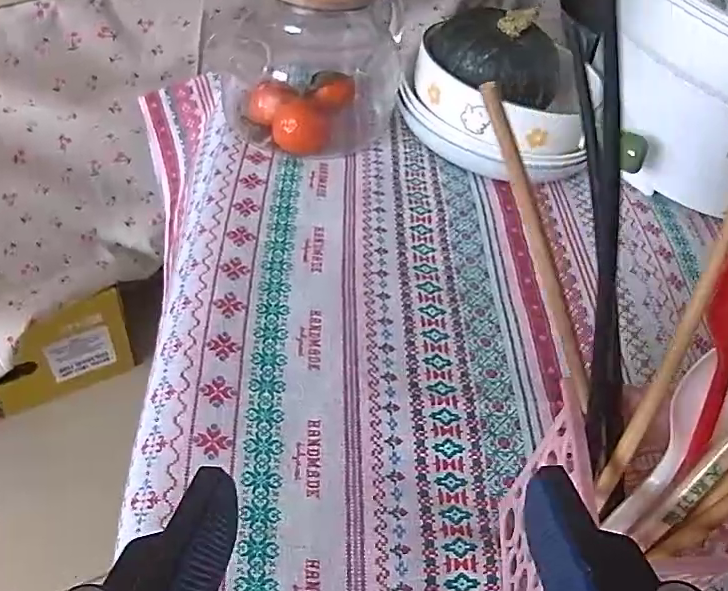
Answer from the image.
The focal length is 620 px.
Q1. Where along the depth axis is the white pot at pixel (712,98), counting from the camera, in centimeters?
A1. 40.4 cm

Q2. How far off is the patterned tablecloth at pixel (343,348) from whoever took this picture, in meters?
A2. 0.339 m

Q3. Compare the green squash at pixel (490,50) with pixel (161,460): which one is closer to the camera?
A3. pixel (161,460)

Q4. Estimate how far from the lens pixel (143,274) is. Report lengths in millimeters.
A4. 628 mm

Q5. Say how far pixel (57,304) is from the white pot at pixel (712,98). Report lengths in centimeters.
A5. 59.7 cm

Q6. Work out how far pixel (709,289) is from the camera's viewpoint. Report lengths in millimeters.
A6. 189 mm

